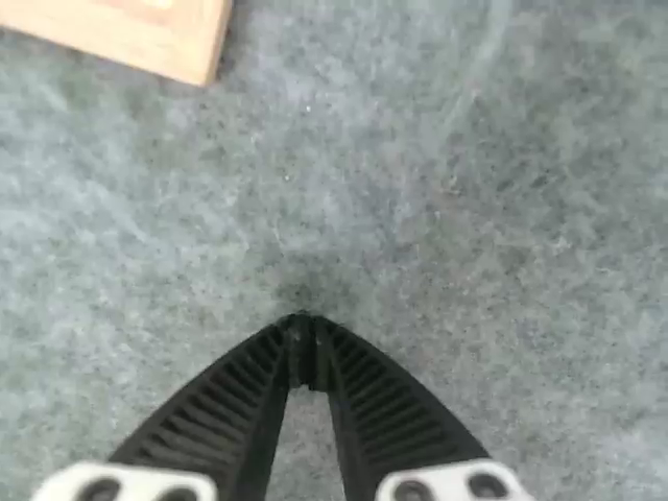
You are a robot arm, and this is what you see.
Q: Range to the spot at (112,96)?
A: Maybe 10.0 cm.
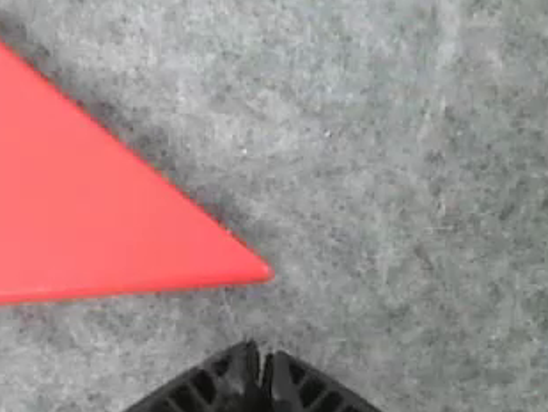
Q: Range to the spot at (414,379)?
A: Maybe 13.7 cm.
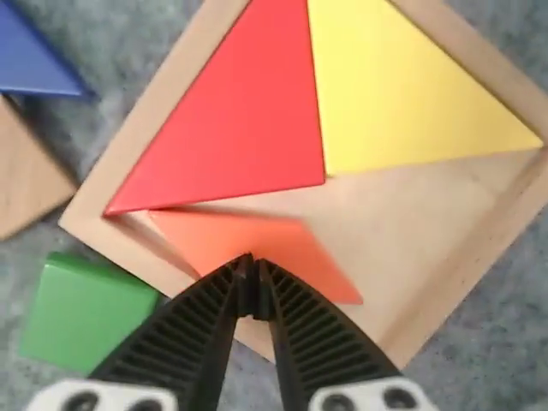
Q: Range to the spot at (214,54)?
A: Maybe 11.1 cm.
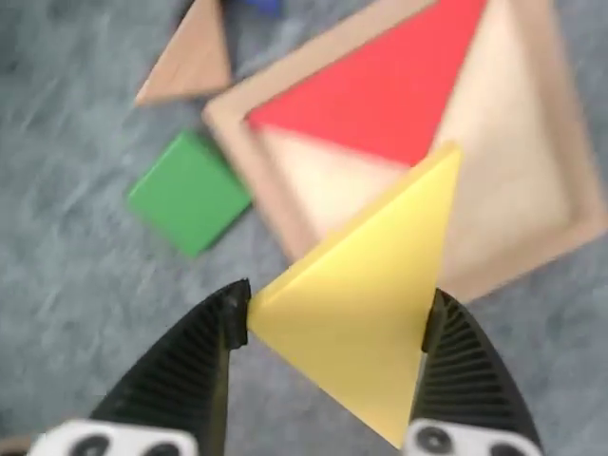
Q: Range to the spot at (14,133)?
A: Maybe 15.6 cm.
